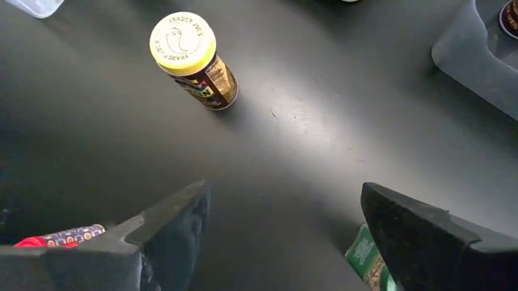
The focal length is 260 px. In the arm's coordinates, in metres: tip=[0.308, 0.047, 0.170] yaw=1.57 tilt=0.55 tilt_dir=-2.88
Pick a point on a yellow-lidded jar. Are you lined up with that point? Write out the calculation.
Yellow-lidded jar: at (182, 40)
Going straight down, the gripper lands at: (297, 191)
Error right in the picture ≈ -0.083 m
Error up in the picture ≈ 0.116 m
Picture right, in the arm's axes = (cos(yaw), sin(yaw)) = (cos(1.57), sin(1.57)) = (0.001, 1.000)
Picture up, in the arm's axes = (-sin(yaw), cos(yaw)) = (-1.000, 0.001)
Move = error right × picture right + error up × picture up = -0.083 × (0.001, 1.000) + 0.116 × (-1.000, 0.001) = (-0.116, -0.083) m
Target = tip + move = (0.308, 0.047) + (-0.116, -0.083) = (0.192, -0.036) m
Distance to move = √((-0.116)² + (-0.083)²) = 0.143 m
Lined up (within 0.02 m)? 0.143 ≥ 0.02, so no
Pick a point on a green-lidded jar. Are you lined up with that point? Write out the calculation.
Green-lidded jar: at (364, 258)
Going straight down, the gripper lands at: (297, 191)
Error right in the picture ≈ 0.055 m
Error up in the picture ≈ -0.054 m
Picture right, in the arm's axes = (cos(yaw), sin(yaw)) = (cos(1.57), sin(1.57)) = (0.001, 1.000)
Picture up, in the arm's axes = (-sin(yaw), cos(yaw)) = (-1.000, 0.001)
Move = error right × picture right + error up × picture up = 0.055 × (0.001, 1.000) + (-0.054) × (-1.000, 0.001) = (0.054, 0.055) m
Target = tip + move = (0.308, 0.047) + (0.054, 0.055) = (0.362, 0.102) m
Distance to move = √(0.054² + 0.055²) = 0.077 m
Lined up (within 0.02 m)? 0.077 ≥ 0.02, so no
